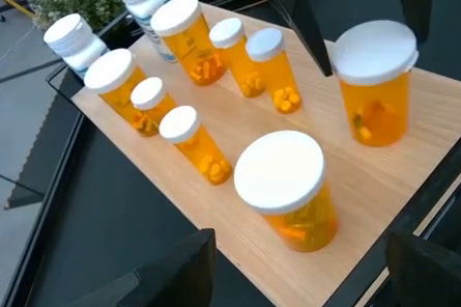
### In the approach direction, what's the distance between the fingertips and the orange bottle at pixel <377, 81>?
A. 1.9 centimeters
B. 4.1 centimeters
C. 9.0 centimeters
C. 9.0 centimeters

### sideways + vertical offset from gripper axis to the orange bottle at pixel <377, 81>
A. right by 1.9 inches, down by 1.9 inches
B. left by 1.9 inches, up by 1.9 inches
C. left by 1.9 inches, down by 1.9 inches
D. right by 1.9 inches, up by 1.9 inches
D. right by 1.9 inches, up by 1.9 inches

